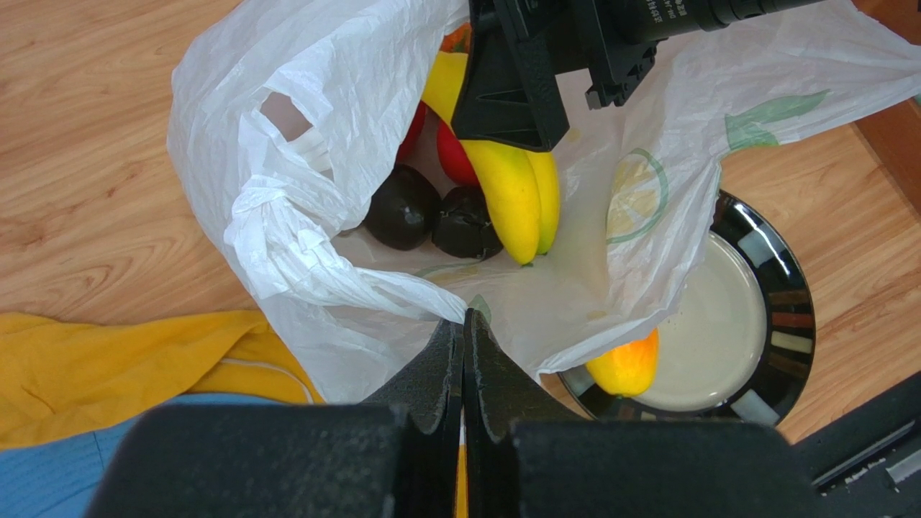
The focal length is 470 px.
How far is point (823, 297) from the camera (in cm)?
40.3
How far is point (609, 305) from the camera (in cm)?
26.8
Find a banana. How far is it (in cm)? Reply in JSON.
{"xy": [516, 171], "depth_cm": 29.0}
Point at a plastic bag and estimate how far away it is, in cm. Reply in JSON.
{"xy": [321, 62], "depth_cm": 16.0}
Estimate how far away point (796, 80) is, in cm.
25.1
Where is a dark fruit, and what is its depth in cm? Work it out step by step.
Pixel: (401, 218)
Edge pixels: (380, 242), (427, 180)
Apparent size = √((427 - 380)² + (242 - 180)²) = 78 px
Actual size ≈ 6.0 cm
Depth = focal length · actual size / apparent size = 470 · 6.0 / 78 = 36.2 cm
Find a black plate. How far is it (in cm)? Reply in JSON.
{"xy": [763, 401], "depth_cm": 35.9}
